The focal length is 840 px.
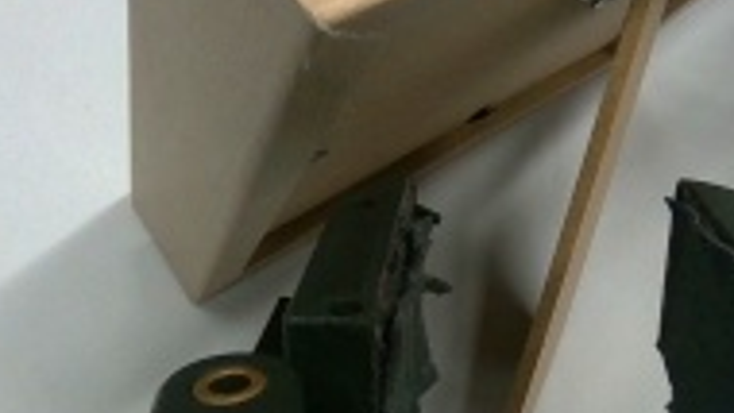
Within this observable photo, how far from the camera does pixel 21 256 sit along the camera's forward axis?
171mm

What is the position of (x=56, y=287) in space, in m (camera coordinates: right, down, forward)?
(-0.059, 0.016, 0.168)

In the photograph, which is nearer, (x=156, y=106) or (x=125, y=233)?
(x=156, y=106)

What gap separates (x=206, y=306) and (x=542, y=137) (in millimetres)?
84

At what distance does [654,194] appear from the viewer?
0.183 m

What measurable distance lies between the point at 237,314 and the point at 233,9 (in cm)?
11.1

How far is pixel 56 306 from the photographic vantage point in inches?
6.51

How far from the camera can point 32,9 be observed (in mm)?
207

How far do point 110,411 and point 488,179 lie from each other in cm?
8.9

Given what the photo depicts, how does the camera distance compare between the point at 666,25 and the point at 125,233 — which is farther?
the point at 666,25

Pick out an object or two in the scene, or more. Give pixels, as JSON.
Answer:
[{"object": "thin wooden back stand", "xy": [589, 206]}]

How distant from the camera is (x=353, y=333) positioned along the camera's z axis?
2.82 inches

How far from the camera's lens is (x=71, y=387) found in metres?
0.156

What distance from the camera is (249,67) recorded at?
65mm

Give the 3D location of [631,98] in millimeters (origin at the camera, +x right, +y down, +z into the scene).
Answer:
(40, -16, 122)

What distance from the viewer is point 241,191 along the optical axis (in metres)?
0.089

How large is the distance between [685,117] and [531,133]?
4.0cm
